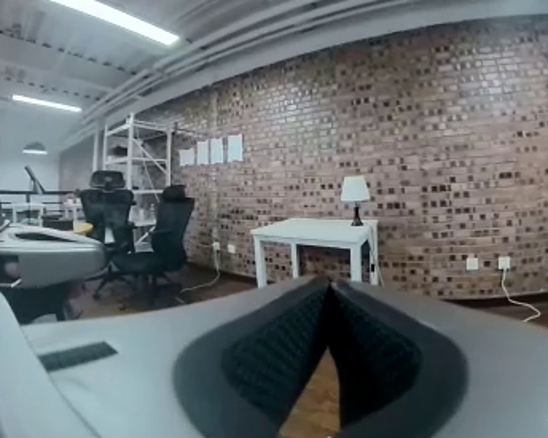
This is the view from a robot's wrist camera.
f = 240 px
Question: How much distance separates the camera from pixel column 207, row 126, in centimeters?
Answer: 273.0 centimeters

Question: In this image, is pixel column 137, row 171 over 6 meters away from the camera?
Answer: no

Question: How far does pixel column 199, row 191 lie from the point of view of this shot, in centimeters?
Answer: 293.9 centimeters

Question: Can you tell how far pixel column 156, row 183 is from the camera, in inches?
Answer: 131.5 inches

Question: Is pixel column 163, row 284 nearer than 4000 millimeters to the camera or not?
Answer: yes

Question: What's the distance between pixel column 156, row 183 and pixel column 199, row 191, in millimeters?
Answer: 870 millimeters

